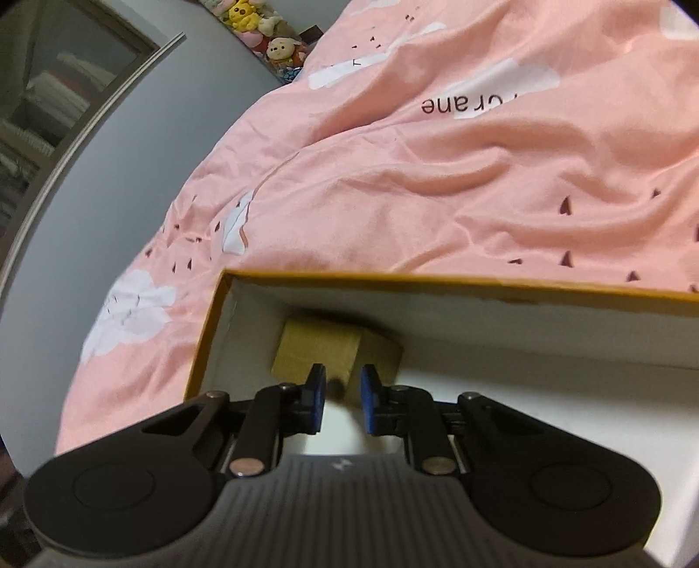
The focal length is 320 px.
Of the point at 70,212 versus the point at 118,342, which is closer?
the point at 118,342

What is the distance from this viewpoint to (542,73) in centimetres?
21.0

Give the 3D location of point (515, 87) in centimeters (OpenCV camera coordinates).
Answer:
(16.2, -19.5, 23.1)

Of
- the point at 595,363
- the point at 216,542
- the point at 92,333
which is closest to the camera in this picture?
the point at 216,542

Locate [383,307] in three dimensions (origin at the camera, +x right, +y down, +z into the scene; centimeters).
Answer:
(1.8, 0.6, 15.0)

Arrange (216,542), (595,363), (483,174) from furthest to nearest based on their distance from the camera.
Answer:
(483,174) → (595,363) → (216,542)

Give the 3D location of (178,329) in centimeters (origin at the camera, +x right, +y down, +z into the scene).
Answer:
(-16.7, 3.5, 30.1)

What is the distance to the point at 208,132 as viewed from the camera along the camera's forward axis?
4.422 ft

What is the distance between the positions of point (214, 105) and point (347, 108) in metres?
1.423

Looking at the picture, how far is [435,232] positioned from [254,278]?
0.145 metres

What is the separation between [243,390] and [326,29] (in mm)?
1973

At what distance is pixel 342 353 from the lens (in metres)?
0.181

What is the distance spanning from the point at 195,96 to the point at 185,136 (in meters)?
0.233

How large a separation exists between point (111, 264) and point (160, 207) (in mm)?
324

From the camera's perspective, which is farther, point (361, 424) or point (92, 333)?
point (92, 333)

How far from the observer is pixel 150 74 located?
3.444ft

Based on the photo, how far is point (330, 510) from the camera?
0.150 ft

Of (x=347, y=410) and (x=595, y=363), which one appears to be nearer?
(x=595, y=363)

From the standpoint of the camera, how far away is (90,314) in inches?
39.19

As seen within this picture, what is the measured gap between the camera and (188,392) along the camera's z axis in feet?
0.527

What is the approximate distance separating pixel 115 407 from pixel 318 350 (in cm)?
24.5

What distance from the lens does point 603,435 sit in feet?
0.414

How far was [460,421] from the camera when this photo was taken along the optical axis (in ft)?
0.269
